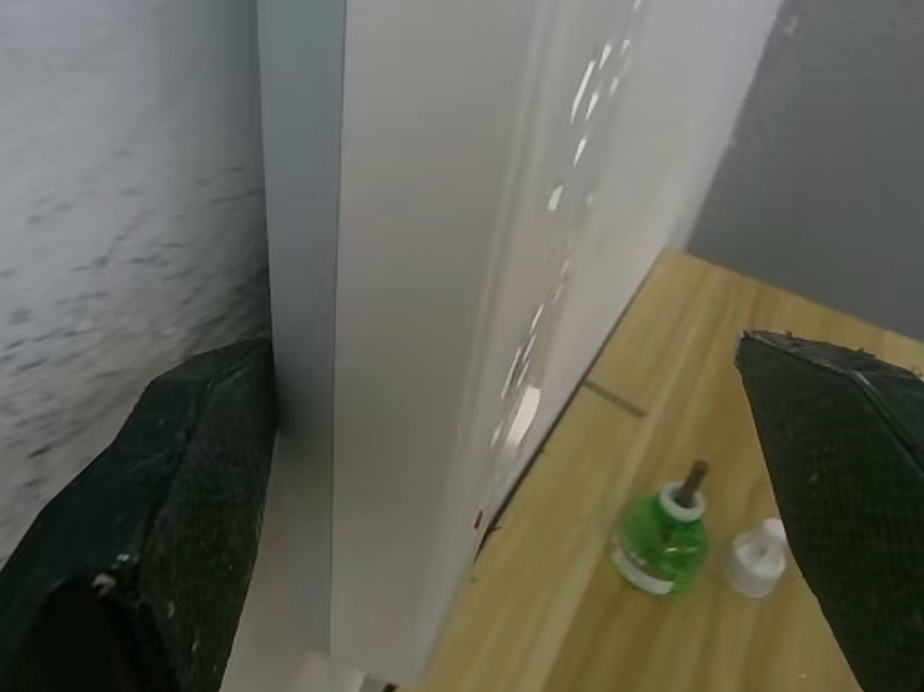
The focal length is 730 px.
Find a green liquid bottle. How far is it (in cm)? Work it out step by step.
Location: (661, 536)
Opposite edges: (613, 531), (704, 528)
Apparent span = √((704 − 613)² + (531 − 528)²) = 91 px
Actual span ≈ 4.2 cm
Depth = focal length × actual span ÷ apparent span = 730 × 4.2 ÷ 91 = 33.7 cm
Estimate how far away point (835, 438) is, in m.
0.076
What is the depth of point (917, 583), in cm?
6.3
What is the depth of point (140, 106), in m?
0.069
